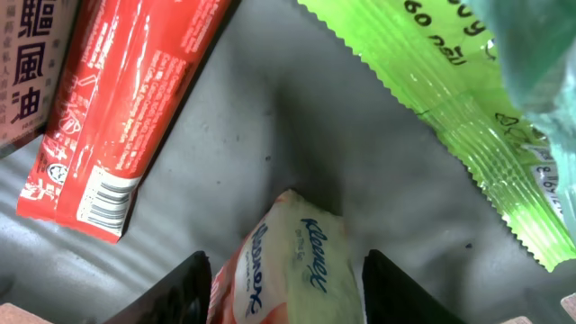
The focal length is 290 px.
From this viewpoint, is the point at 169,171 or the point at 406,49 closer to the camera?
the point at 406,49

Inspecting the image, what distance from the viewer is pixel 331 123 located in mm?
89

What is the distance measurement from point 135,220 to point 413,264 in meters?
0.108

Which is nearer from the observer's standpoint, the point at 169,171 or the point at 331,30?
the point at 331,30

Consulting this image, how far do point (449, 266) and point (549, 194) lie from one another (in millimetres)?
43

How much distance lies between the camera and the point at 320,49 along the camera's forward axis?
3.11 inches

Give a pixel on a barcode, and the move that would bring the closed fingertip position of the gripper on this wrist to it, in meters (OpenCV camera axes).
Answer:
(108,200), offset (-0.061, -0.021, 0.005)

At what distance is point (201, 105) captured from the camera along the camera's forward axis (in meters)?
0.088

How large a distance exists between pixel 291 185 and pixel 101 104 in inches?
2.42

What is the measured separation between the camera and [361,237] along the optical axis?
0.359ft

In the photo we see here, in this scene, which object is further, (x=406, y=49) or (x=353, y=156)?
(x=353, y=156)

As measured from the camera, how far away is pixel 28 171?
10.2 cm

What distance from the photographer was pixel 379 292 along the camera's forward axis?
0.080 metres

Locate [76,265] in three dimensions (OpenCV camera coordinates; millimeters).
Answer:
(-90, 43, 122)

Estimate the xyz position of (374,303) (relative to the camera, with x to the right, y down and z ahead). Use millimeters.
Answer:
(25, 41, 84)

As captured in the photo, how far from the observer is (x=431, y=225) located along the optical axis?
104mm

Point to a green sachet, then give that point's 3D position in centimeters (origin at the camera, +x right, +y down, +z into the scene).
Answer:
(450, 99), at (4.1, -1.6, 7.4)

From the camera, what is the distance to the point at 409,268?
0.114m

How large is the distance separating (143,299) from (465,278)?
110 mm
